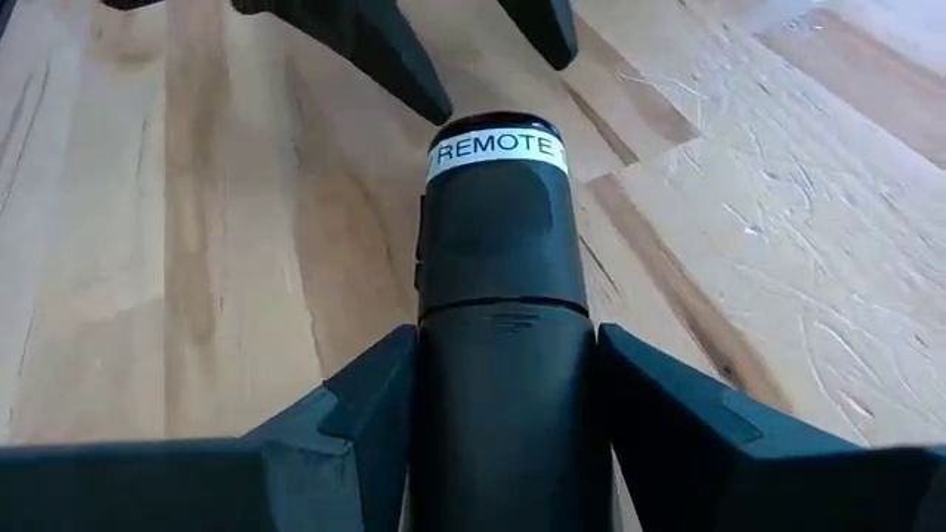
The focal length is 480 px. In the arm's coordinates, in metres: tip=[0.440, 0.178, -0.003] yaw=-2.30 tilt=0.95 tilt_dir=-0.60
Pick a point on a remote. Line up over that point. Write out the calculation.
Remote: pixel (495, 266)
Going straight down, the gripper lands at: (521, 349)
Offset right in the picture ≈ -0.003 m
Offset up in the picture ≈ 0.012 m
Picture right, in the arm's axes = (cos(yaw), sin(yaw)) = (cos(-2.30), sin(-2.30)) = (-0.666, -0.746)
Picture up, in the arm's axes = (-sin(yaw), cos(yaw)) = (0.746, -0.666)
Move = offset right × picture right + offset up × picture up = -0.003 × (-0.666, -0.746) + 0.012 × (0.746, -0.666) = (0.011, -0.006) m
Goal = tip + move = (0.440, 0.178) + (0.011, -0.006) = (0.451, 0.172) m
Length of the move = √(0.011² + (-0.006)²) = 0.013 m
Lined up already (within 0.02 m)? 0.013 < 0.02, so yes
